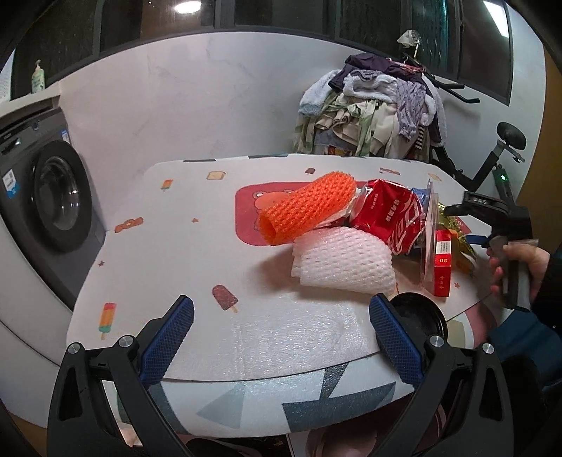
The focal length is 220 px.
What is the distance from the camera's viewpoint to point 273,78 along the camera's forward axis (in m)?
0.94

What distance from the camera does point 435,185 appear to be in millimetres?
498

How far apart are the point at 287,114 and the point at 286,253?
1076mm

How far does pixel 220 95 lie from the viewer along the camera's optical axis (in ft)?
2.95

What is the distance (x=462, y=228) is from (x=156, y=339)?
54.0 centimetres

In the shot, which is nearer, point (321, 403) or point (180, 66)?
point (321, 403)

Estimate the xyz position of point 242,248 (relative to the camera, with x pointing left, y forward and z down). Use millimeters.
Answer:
(51, 300, 20)

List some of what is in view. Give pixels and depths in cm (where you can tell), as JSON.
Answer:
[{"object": "white foam net", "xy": [342, 262]}, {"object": "orange foam net", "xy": [305, 207]}, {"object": "crumpled red bag", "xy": [390, 218], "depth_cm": 26.3}, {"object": "red box", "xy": [443, 267], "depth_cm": 21.3}, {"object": "black lid", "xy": [419, 316], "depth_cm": 21.1}]

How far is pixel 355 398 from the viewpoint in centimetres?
15.7

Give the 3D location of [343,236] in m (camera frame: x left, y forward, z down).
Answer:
(-0.074, 0.245, 0.003)

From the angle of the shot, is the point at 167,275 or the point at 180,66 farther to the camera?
the point at 180,66

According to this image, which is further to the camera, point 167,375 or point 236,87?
point 236,87

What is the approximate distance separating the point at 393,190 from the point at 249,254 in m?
0.21

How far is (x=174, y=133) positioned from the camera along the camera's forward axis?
926mm

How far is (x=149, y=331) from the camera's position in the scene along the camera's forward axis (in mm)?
74

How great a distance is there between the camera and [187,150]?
1.01 metres

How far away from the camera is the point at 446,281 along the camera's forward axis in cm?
21.7

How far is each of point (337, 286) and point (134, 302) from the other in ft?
0.82
